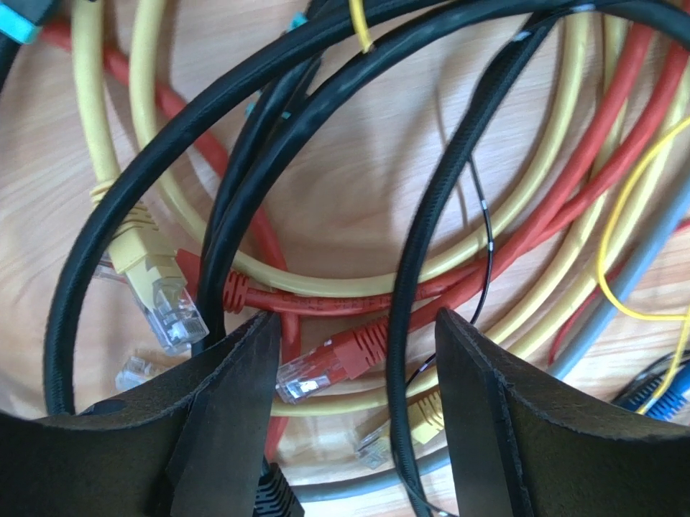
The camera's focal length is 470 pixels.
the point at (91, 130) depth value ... 12cm
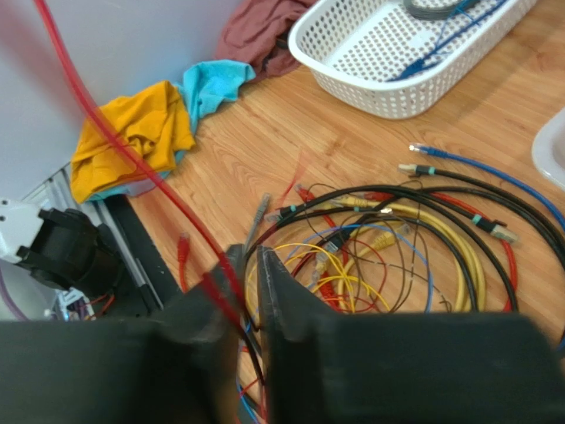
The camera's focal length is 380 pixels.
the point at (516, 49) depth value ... 52cm
